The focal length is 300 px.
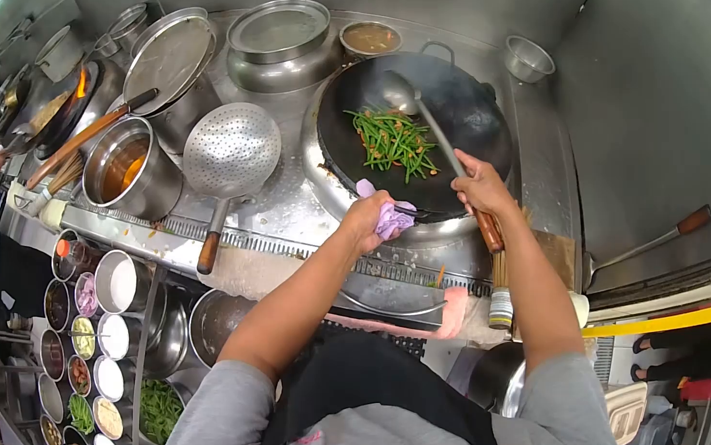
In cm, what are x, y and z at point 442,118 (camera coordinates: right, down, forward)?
(22.8, -27.9, 73.1)

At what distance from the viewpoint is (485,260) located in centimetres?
69.0

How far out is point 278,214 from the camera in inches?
27.39

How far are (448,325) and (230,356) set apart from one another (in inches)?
17.11

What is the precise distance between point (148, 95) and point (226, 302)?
64.4 cm

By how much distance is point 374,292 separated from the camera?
588 mm

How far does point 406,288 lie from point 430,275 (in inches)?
4.02

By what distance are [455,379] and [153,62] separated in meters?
1.579

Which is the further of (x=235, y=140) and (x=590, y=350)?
(x=590, y=350)

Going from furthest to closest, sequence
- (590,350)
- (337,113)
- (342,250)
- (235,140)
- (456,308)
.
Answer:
(590,350), (235,140), (337,113), (456,308), (342,250)

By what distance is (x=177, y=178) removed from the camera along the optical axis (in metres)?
0.678

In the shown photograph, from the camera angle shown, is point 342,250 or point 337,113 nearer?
point 342,250

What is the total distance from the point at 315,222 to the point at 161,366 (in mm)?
728

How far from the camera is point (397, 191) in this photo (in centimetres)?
62.1

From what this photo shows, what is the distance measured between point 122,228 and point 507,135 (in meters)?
1.003

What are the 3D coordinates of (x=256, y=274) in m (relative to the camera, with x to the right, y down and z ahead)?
(-0.210, 0.108, 0.597)

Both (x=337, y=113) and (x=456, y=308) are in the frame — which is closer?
(x=456, y=308)

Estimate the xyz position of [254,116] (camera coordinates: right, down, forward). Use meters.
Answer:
(-0.255, -0.272, 0.693)

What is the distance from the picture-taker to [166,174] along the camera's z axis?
0.620 metres

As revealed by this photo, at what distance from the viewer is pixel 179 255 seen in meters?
0.604

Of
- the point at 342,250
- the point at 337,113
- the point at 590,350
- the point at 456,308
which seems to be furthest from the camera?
the point at 590,350

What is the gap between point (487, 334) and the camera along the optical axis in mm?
574

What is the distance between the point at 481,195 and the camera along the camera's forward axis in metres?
0.443
